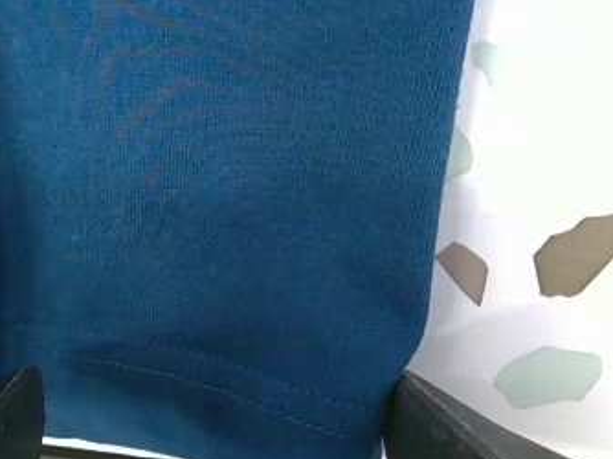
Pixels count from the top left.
(1) checking depth order, the spot at (531, 2) or the spot at (560, 443) nearer the camera?
Solution: The spot at (531, 2).
(2) From the camera, how far is the spot at (555, 15)? (in m)
Solution: 0.117 m.
(3) Is the spot at (399, 48) or is the spot at (222, 331) the farther one from the camera?
Solution: The spot at (222, 331).
(4) How far into the scene is the spot at (230, 167), counting from the camera? (in m)
Solution: 0.130 m.
(5) how far away is the spot at (107, 54) from the camera in this shot
(in m)
Solution: 0.126 m.
(6) I want to know how far the spot at (555, 15) is from the spot at (531, 2). (in m)
Solution: 0.004 m.
